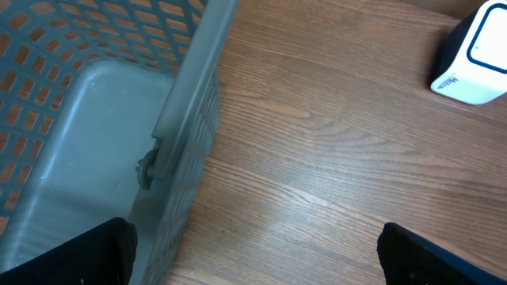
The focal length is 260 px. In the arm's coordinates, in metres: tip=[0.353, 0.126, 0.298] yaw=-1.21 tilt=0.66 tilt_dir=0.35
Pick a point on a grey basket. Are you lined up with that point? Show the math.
Grey basket: at (109, 92)
Where the gripper would land if lowered straight down: (251, 205)
Error right in the image ≈ -0.223 m
Error up in the image ≈ 0.169 m
Image right, in the arm's axes = (cos(yaw), sin(yaw)) = (cos(-1.21), sin(-1.21)) = (0.353, -0.936)
Image up, in the arm's axes = (-sin(yaw), cos(yaw)) = (0.936, 0.353)
Move = error right × image right + error up × image up = -0.223 × (0.353, -0.936) + 0.169 × (0.936, 0.353) = (0.079, 0.268) m
Target = tip + move = (0.353, 0.126) + (0.079, 0.268) = (0.432, 0.394) m
Distance to move = √(0.079² + 0.268²) = 0.279 m
Lined up (within 0.02 m)? 0.279 ≥ 0.02, so no
